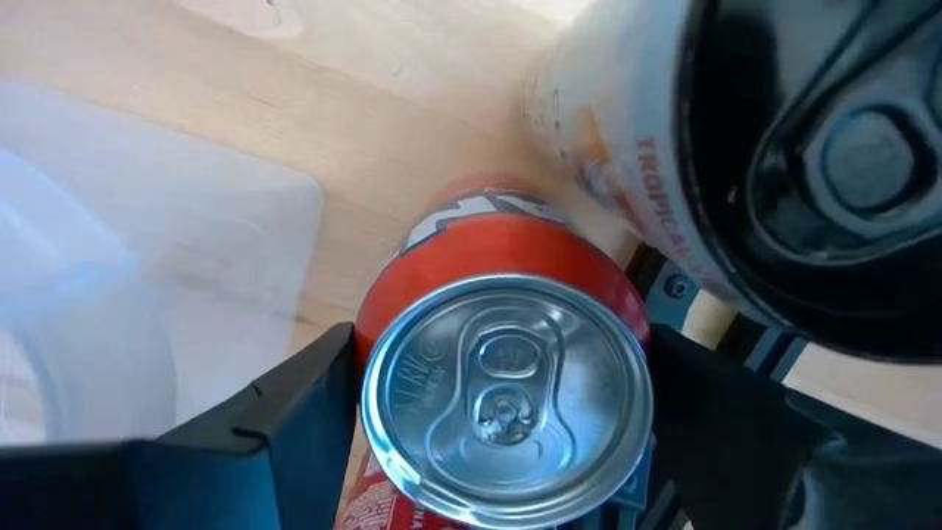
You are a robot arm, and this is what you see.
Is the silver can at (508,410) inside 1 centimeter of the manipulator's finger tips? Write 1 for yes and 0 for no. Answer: 0
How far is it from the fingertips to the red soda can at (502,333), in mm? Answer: 25 millimeters
